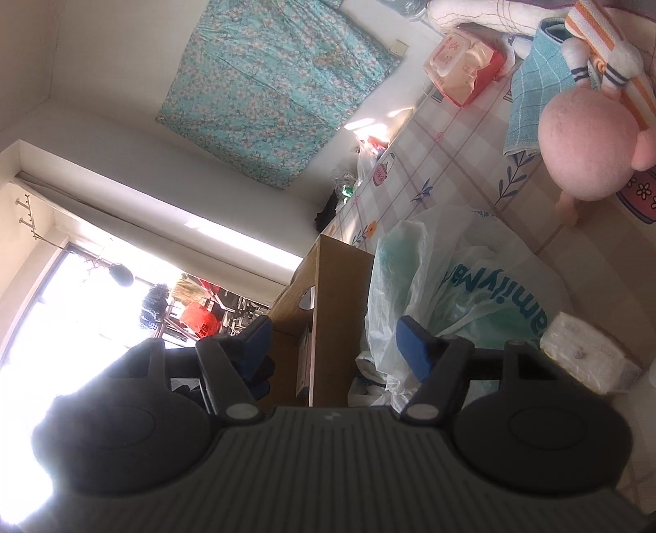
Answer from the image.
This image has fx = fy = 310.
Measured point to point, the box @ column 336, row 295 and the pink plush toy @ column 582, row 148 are 0.30 m apart.
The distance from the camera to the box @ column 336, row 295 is 0.36 m.
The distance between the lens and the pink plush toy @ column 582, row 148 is 0.15 m.
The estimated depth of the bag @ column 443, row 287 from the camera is 0.22 m.
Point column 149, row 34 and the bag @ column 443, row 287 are 2.23 m apart.
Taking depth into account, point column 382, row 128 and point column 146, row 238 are 1.67 m apart.
